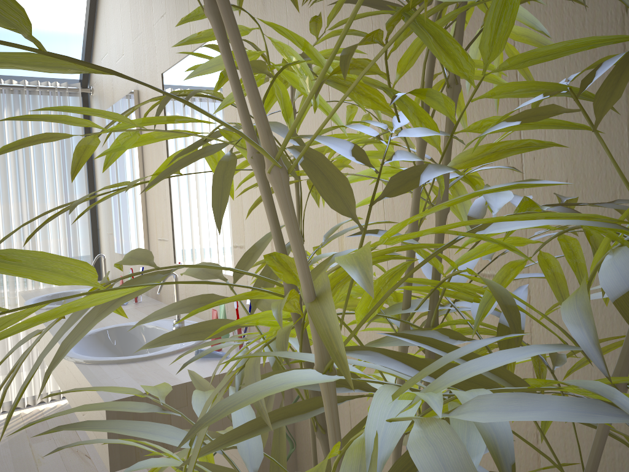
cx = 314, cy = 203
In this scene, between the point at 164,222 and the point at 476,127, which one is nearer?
the point at 476,127

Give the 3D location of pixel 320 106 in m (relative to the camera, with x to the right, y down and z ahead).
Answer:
(0.01, -0.08, 0.45)

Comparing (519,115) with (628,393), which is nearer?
(519,115)

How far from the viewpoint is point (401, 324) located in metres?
0.48

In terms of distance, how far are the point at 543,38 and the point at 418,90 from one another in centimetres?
34

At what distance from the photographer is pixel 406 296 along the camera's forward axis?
1.57 ft

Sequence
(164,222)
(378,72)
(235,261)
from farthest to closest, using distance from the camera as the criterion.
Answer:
(164,222)
(235,261)
(378,72)

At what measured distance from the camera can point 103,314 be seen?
347 millimetres

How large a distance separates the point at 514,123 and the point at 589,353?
17 cm

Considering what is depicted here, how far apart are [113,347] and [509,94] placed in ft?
6.75

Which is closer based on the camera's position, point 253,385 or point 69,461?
point 253,385

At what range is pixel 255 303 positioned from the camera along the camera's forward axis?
454 mm

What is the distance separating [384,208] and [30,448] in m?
2.70

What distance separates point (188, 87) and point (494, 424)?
2.16 metres

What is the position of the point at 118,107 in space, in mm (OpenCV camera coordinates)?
(-1101, -539, 3050)

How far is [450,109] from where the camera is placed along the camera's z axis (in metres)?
0.39

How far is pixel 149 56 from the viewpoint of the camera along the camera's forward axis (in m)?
2.59

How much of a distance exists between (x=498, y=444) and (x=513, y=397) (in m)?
0.02

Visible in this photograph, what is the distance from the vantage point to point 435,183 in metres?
1.09

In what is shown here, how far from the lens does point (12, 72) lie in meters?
12.4

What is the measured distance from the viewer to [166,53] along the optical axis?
2.39m

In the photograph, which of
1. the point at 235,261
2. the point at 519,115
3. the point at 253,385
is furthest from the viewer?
the point at 235,261

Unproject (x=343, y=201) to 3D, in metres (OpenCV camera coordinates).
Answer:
(0.02, 0.00, 0.30)
